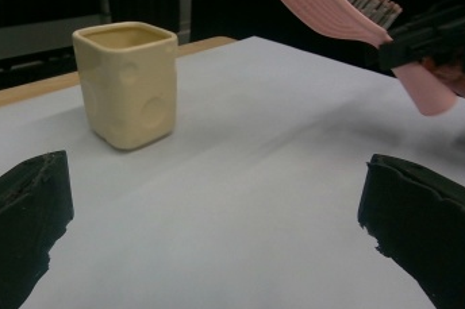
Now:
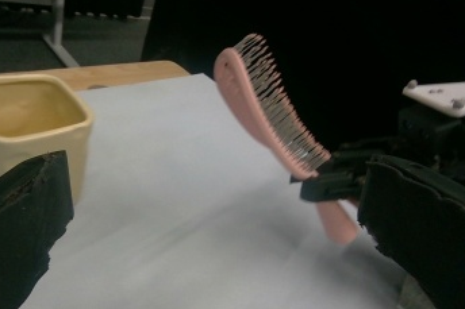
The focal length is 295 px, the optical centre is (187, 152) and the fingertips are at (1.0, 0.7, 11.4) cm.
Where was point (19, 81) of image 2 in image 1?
[114, 29]
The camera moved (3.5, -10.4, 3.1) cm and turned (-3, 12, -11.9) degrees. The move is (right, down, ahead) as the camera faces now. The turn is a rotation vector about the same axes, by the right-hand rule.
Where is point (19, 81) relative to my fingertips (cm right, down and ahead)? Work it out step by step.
In image 1: (114, 29)
Lens distortion: small
Corrected for the turn = (114, 29) rotated by (3, -12, 11.9) degrees = (74, -19)
Disparity in y = -19 − 81 = -100 px
Pixels from centre = -19 − 152 = -171 px
Depth = (focal length × move down − pixels from centre × move ahead) / disparity = (295 × (-10.4) − (-171) × 3.1) / (-100) = (-3068 − (-530.1)) / (-100) = -2537.9 / (-100) = 25.4 cm
Right of the camera ≈ -14.7 cm
Down from the camera ≈ -6.2 cm
From the fingertips = (right, down, depth) − fingertips = (-14.7, -6.2, 25.4) − (1.0, 0.7, 11.4) = (-15.7, -6.9, 14.0) cm
If I closed now, would that point be between the fingertips? no
